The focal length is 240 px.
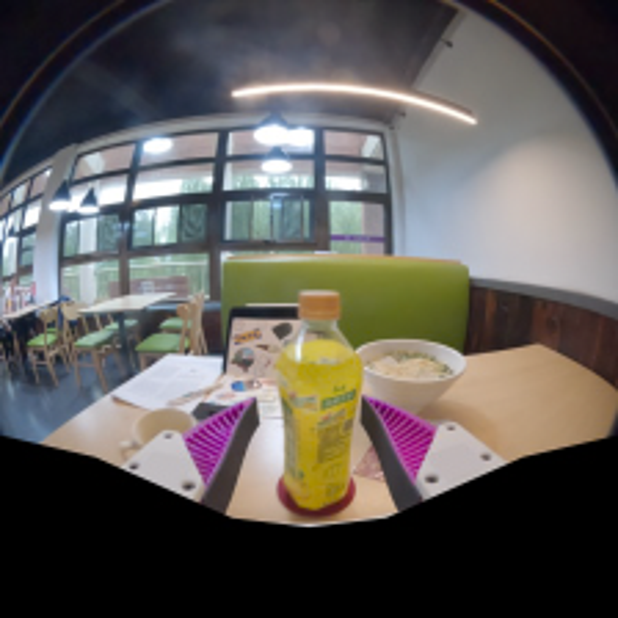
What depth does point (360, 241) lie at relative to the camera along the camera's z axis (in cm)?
261.0

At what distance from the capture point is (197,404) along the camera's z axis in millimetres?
389

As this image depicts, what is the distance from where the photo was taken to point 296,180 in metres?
2.50

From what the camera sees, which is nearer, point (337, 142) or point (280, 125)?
point (280, 125)

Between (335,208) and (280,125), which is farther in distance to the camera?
(335,208)

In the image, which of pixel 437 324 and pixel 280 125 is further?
pixel 280 125

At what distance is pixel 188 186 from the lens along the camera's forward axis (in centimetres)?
237.2

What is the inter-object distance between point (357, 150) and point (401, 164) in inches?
26.69

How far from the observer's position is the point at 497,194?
0.83 m

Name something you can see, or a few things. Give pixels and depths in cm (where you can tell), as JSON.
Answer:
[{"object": "green booth seat", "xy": [415, 293], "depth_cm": 108.5}, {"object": "small red coaster", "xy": [288, 503], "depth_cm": 19.0}, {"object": "white bowl", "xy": [409, 362], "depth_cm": 42.2}, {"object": "pale table", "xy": [525, 401]}]

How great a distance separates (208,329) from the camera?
100.40 inches

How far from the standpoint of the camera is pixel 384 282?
1076mm

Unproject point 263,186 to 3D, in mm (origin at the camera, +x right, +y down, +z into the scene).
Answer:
(-540, -1394, 2486)

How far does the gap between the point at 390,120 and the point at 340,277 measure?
2.30 meters

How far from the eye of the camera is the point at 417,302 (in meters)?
1.09

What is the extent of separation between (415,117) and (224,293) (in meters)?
2.15

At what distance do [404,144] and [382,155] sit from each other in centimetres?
57.7

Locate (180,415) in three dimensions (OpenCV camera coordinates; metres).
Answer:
(-0.159, 0.132, 0.243)
